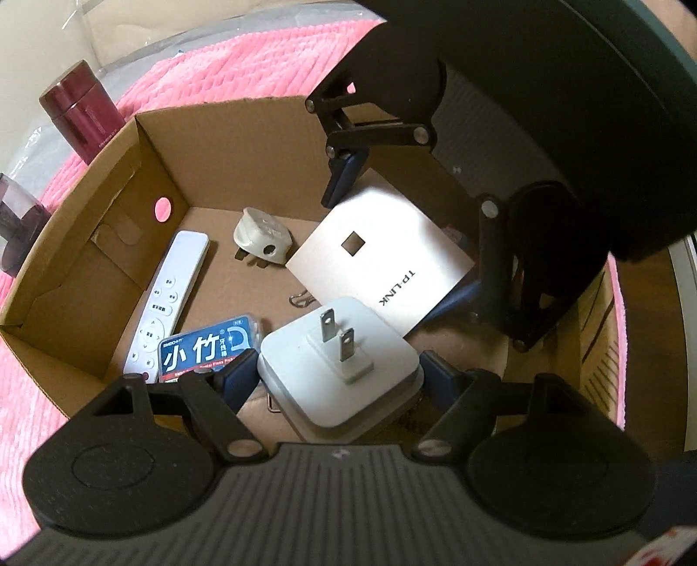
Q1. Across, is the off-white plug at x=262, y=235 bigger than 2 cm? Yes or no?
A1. Yes.

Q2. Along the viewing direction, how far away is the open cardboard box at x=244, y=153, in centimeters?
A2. 23.1 cm.

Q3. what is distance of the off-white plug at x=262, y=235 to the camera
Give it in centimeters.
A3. 22.9 cm.

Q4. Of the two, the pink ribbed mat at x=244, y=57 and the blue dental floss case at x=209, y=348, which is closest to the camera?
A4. The blue dental floss case.

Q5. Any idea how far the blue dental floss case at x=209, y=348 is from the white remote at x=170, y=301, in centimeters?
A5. 7.3 cm.

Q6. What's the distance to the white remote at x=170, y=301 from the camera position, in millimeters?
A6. 241 mm.

